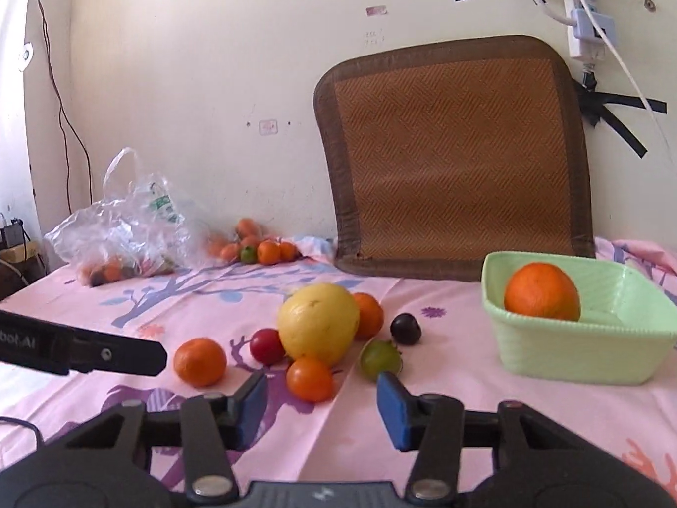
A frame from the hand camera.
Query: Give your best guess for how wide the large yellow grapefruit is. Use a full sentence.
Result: The true width of the large yellow grapefruit is 5.7cm.
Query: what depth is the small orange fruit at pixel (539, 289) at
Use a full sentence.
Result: The z-distance from the camera to the small orange fruit at pixel (539, 289) is 24.5cm.
